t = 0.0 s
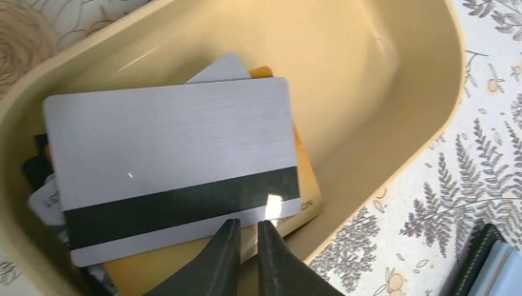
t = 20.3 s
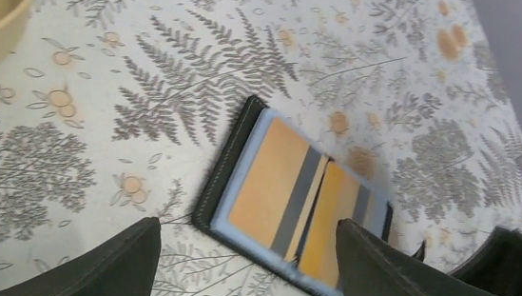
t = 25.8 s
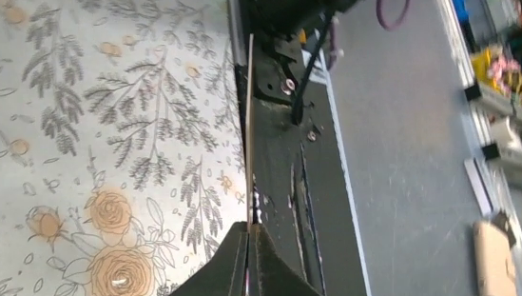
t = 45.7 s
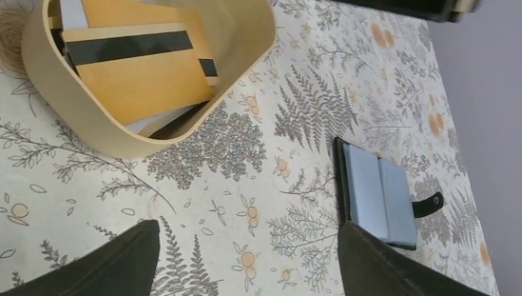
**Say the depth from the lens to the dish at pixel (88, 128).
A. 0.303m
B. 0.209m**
B

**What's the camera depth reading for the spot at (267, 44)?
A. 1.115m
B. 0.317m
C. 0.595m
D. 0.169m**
B

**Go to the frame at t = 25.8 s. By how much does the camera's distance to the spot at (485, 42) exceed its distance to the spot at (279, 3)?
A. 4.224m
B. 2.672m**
B

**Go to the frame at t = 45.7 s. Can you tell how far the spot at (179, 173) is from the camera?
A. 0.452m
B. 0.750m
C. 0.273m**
C

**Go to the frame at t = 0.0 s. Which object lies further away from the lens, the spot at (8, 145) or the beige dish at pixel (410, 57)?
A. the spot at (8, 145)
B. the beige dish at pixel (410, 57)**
B

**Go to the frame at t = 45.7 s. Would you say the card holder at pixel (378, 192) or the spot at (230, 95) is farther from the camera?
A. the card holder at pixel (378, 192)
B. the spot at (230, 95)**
A

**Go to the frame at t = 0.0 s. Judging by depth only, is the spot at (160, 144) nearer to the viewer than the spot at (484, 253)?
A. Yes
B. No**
A

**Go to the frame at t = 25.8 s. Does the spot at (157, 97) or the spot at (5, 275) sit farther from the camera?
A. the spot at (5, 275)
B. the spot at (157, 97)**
B

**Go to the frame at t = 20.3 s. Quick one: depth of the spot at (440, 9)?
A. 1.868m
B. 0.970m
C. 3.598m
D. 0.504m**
D

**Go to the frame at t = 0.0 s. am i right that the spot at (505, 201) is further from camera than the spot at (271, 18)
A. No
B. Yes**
B

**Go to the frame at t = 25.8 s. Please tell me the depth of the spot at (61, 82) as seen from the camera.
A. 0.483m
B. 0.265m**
B

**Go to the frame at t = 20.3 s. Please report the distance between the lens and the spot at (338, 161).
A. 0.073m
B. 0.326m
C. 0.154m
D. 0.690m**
B

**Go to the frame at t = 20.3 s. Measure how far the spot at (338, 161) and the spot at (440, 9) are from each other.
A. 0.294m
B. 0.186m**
A

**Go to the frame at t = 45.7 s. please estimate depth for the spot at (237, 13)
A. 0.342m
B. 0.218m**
A

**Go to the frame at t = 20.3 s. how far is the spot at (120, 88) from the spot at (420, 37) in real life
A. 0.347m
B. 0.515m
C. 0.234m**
A

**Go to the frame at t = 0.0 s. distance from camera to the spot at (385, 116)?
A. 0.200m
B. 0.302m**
A

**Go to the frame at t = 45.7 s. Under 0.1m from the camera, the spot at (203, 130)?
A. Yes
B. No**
B

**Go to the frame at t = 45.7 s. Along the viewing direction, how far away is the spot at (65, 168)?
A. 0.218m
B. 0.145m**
A

